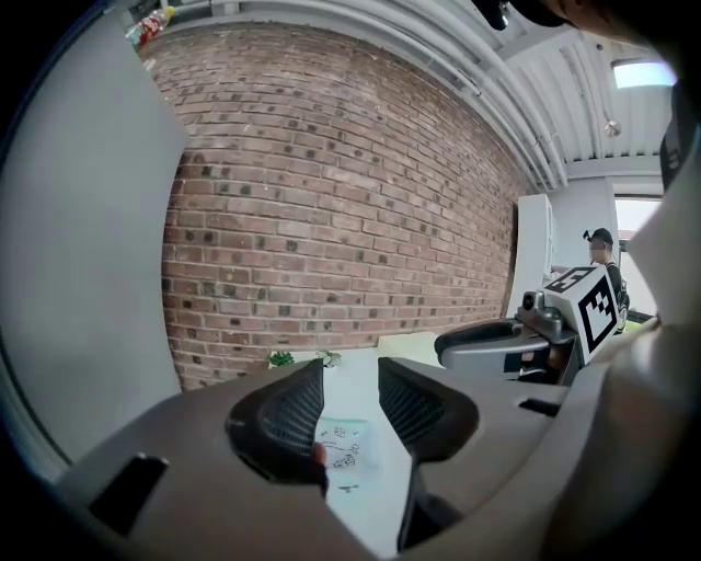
Estimate the true distance between the point at (290, 230) and the point at (472, 174). No need to be exact.
116 cm

whats closer to the camera the point at (472, 174) or the point at (495, 364)
the point at (495, 364)

how far away is the point at (436, 183) from the camera in this shot
No need to be exact.
73 cm

Distance of the point at (290, 230) from camera < 90 cm?
yes

